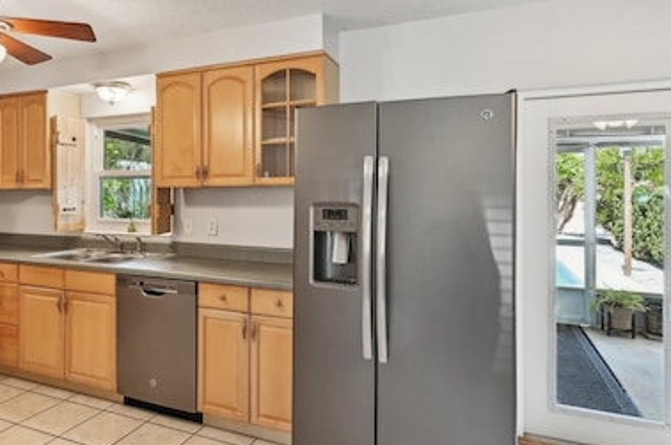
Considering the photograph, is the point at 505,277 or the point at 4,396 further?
the point at 4,396

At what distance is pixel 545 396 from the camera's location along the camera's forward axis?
2891 mm

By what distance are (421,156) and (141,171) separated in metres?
2.47

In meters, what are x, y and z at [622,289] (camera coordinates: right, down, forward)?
(1.51, 0.35, 2.83)

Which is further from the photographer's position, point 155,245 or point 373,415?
point 155,245

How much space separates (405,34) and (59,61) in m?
2.64

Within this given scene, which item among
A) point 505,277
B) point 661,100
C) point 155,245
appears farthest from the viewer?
point 155,245

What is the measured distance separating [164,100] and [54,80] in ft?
3.71

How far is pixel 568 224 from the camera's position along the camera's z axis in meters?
2.86

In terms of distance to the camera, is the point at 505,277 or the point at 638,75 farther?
the point at 638,75

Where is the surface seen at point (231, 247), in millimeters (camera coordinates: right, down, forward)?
(-743, 170, 3322)

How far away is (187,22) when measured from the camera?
2.85 meters

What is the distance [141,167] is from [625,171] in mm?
3175

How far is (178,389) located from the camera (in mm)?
2830

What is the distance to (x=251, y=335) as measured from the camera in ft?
8.76

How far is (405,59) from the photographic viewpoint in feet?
9.88

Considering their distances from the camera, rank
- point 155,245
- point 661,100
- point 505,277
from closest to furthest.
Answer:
point 505,277, point 661,100, point 155,245

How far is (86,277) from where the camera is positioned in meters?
3.02

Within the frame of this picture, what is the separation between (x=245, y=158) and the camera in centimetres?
298

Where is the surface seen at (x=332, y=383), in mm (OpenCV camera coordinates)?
(-28, 705, 2167)

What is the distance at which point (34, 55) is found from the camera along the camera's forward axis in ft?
7.57

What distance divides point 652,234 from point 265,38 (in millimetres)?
2404

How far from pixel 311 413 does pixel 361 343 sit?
422mm
